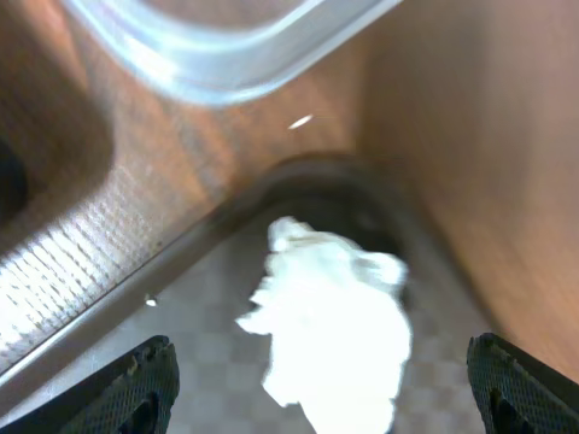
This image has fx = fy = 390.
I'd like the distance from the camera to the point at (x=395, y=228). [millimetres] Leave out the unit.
175

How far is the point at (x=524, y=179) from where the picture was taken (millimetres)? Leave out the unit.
189

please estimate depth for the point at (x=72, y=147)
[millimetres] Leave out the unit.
146

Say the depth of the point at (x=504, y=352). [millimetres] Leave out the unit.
77

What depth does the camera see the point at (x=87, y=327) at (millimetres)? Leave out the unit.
151

